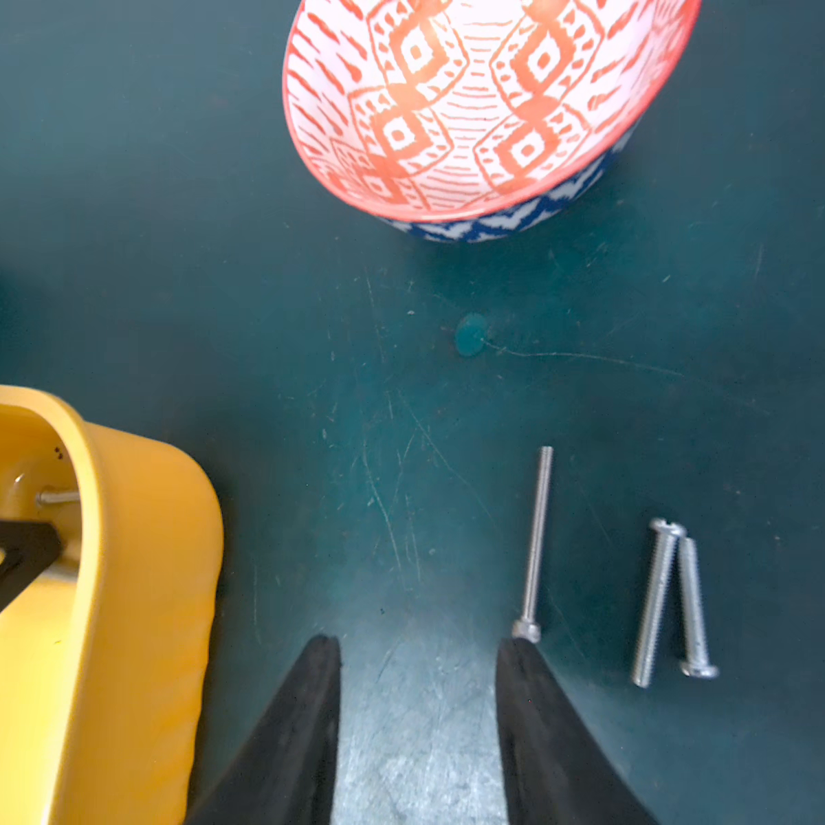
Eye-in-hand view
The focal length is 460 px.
**Question:** How far do I need to slide sideways to line up with the orange-patterned bowl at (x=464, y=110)? In inches, please.
**Answer:** 0.9 inches right

**Question:** State whether the thin screw at (x=670, y=531) appears left or right of the gripper.
**Answer:** right

**Question:** Report the distance the thin screw at (x=670, y=531) lies ahead of the fingertips along the gripper's heading. In inches, please.
**Answer:** 1.7 inches

